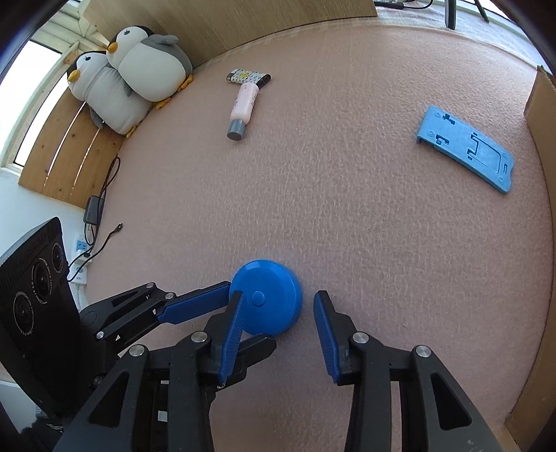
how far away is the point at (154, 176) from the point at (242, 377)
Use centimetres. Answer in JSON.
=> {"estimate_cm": 27.8}
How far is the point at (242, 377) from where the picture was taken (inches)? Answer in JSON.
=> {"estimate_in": 3.7}
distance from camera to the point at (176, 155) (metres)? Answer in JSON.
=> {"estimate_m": 0.240}
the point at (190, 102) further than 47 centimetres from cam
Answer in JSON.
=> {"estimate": false}
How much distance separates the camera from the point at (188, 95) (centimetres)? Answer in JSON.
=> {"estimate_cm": 28.5}
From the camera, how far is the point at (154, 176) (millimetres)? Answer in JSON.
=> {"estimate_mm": 257}
